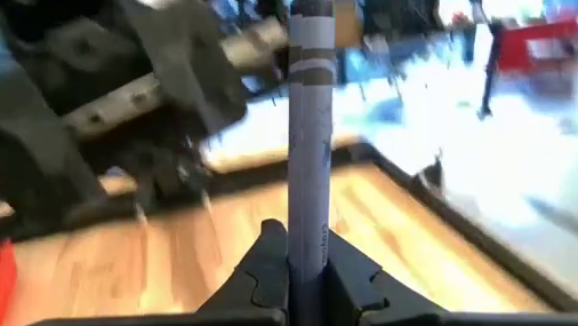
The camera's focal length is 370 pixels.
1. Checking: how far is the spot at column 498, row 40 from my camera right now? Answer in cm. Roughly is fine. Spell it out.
Two hundred ninety-seven centimetres
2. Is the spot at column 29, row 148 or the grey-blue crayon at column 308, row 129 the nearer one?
The grey-blue crayon at column 308, row 129
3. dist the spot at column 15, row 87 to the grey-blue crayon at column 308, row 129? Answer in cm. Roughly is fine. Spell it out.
Eleven centimetres
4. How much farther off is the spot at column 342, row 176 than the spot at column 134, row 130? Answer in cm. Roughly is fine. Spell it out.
Fifty centimetres
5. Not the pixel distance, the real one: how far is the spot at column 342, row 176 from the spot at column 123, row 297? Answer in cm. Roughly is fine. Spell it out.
Forty centimetres
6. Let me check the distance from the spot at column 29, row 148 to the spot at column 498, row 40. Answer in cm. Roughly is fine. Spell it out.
Three hundred forty-five centimetres
